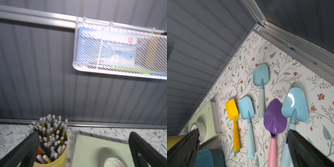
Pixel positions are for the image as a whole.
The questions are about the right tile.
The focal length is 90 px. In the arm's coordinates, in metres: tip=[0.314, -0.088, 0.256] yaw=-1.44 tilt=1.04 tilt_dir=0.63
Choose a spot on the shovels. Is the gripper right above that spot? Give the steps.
Shovels: at (295, 104)
Spot straight below the gripper: (298, 128)
Offset right in the image ~ 0.004 m
Offset up in the image ~ 0.064 m
Image right, in the arm's axes = (cos(yaw), sin(yaw)) = (cos(-1.44), sin(-1.44)) = (0.130, -0.991)
Image up, in the arm's axes = (-sin(yaw), cos(yaw)) = (0.991, 0.130)
Move = offset right * image right + offset up * image up = 0.004 * (0.130, -0.991) + 0.064 * (0.991, 0.130) = (0.064, 0.004) m
Goal = tip + move = (0.314, -0.088) + (0.064, 0.004) = (0.378, -0.084) m
Distance to move = sqrt(0.064**2 + 0.004**2) = 0.064 m
Lined up (within 0.02 m)? 0.064 >= 0.02, so no
